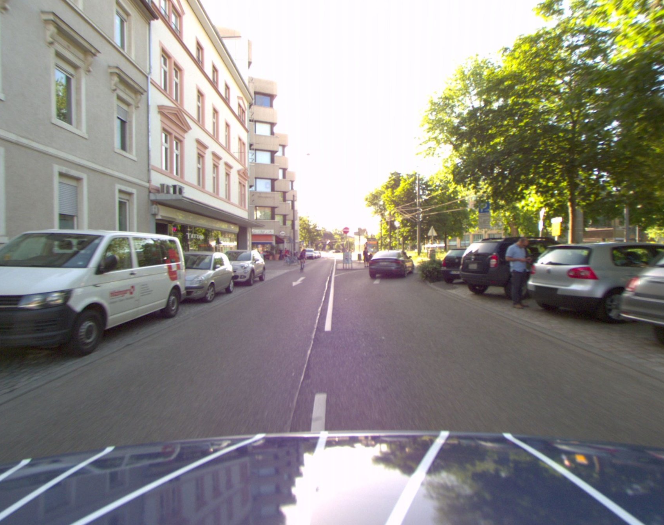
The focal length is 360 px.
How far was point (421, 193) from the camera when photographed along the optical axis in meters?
53.0

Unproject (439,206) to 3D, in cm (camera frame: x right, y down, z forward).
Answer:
(1604, -851, 5382)

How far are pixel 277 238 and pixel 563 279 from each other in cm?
4794

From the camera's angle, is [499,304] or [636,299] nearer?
[636,299]

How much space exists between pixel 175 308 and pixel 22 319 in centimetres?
400

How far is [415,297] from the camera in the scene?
11.6m

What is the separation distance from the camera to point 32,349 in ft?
14.7

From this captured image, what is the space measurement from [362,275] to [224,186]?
12163 millimetres

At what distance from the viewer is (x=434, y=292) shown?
1285 centimetres

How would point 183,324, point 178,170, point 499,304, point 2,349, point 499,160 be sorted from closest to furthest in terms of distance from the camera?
1. point 2,349
2. point 183,324
3. point 499,304
4. point 499,160
5. point 178,170

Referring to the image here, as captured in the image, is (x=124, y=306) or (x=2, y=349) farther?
(x=124, y=306)

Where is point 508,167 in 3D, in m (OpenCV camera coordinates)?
(5.08, -2.75, 10.36)

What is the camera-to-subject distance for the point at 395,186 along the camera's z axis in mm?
62847

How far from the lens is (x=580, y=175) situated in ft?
34.0

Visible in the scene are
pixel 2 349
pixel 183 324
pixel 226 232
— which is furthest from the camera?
pixel 226 232

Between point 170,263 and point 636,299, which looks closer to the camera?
point 636,299

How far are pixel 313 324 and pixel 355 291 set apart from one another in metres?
5.71

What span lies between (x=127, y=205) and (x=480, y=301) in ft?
43.9

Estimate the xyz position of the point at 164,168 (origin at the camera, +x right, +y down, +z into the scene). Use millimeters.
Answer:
(-8317, -4656, 17319)

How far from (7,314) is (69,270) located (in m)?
1.04

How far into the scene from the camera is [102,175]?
1214 cm

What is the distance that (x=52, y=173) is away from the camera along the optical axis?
995 cm

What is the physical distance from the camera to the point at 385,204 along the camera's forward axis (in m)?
65.8
